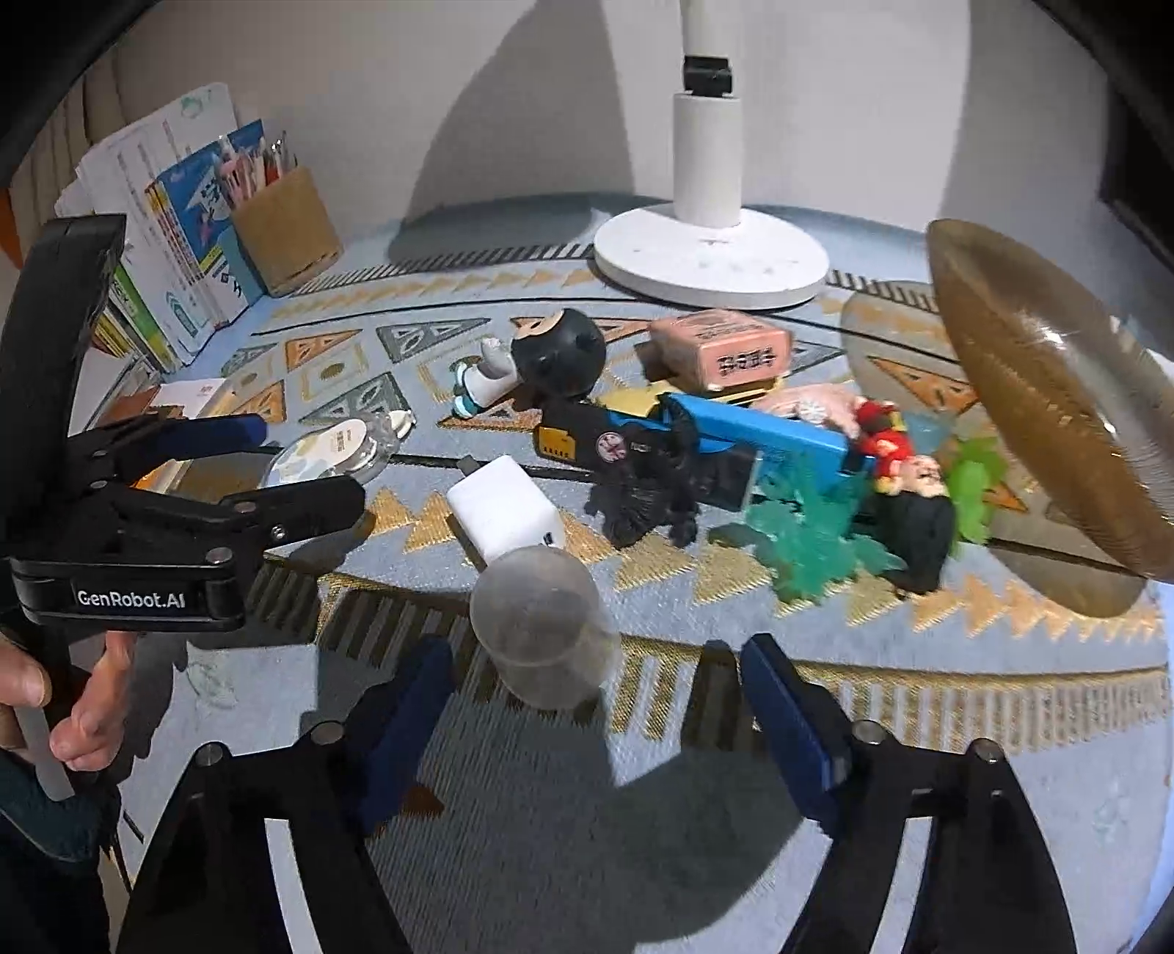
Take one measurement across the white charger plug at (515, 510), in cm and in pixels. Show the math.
Physical size ≈ 2.7 cm
Edge pixels: (468, 540), (544, 493)
Size in the image = √((544 - 468)² + (540 - 493)²) = 89 px
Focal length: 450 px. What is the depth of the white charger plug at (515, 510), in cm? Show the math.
Depth = focal length × physical size / size in the image = 450 × 2.7 / 89 = 13.7 cm
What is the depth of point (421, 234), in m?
0.350
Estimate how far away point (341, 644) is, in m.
0.142
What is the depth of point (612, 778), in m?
0.113
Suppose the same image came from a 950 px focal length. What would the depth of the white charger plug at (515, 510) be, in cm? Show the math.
Depth = focal length × physical size / size in the image = 950 × 2.7 / 89 = 28.8 cm
